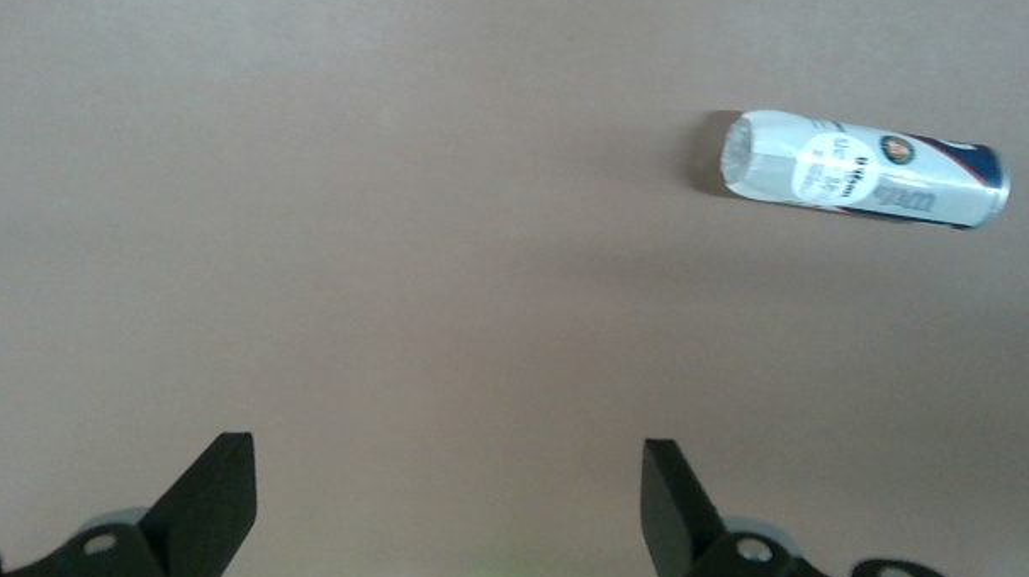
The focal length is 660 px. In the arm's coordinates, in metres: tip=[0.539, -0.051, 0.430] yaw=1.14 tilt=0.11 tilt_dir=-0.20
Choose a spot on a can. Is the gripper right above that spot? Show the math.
Can: pixel (781, 156)
Spot straight below the gripper: (466, 200)
Offset right in the image ≈ 0.254 m
Offset up in the image ≈ 0.040 m
Image right, in the arm's axes = (cos(yaw), sin(yaw)) = (cos(1.14), sin(1.14)) = (0.418, 0.909)
Image up, in the arm's axes = (-sin(yaw), cos(yaw)) = (-0.909, 0.418)
Move = offset right × image right + offset up × image up = 0.254 × (0.418, 0.909) + 0.040 × (-0.909, 0.418) = (0.070, 0.248) m
New position = tip + move = (0.539, -0.051) + (0.070, 0.248) = (0.609, 0.197) m
Length of the move = √(0.070² + 0.248²) = 0.258 m
Lined up (within 0.02 m)? 0.258 ≥ 0.02, so no
